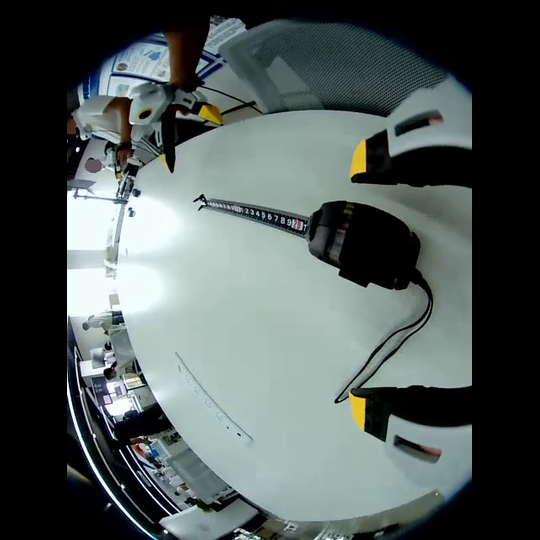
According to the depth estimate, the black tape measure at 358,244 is 87mm from the camera.
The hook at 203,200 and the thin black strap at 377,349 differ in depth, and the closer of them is the thin black strap.
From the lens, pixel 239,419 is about 258mm away.
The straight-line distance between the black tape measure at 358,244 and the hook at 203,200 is 300mm.
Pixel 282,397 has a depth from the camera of 206mm.
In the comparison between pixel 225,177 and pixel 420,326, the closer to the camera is pixel 420,326.
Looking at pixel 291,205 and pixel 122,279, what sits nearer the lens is pixel 291,205.
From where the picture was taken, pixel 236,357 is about 254mm away.
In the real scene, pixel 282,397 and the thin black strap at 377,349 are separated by 145mm, point to point.
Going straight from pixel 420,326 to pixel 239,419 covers 335mm.
